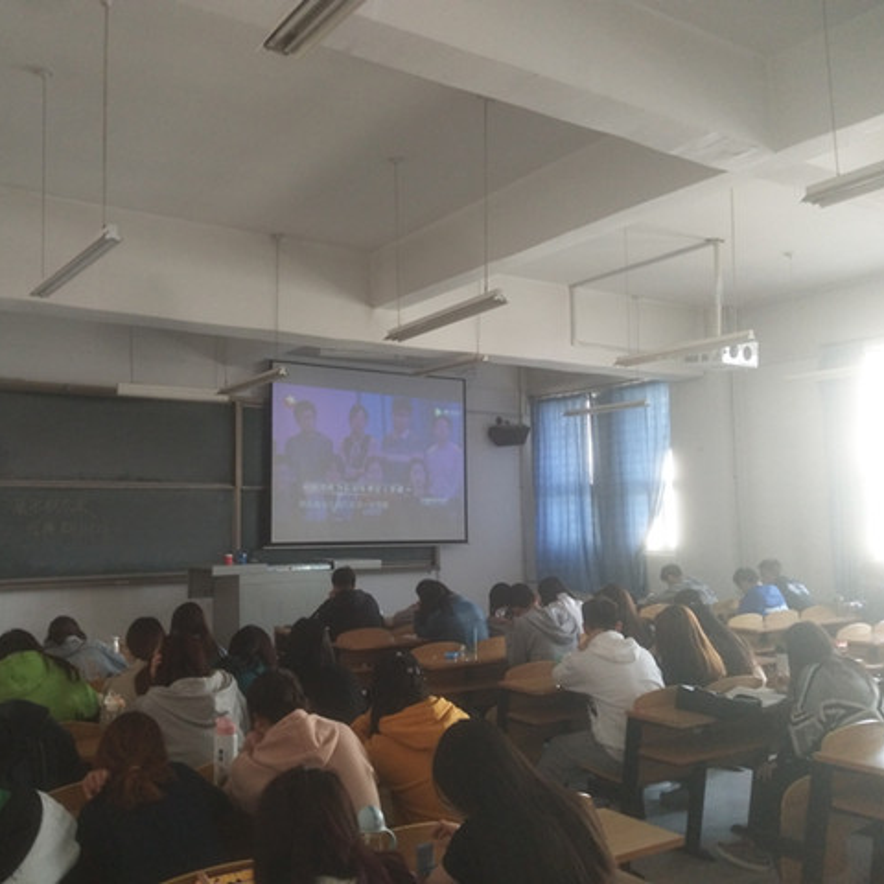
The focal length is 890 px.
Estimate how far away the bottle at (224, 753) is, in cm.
310.9
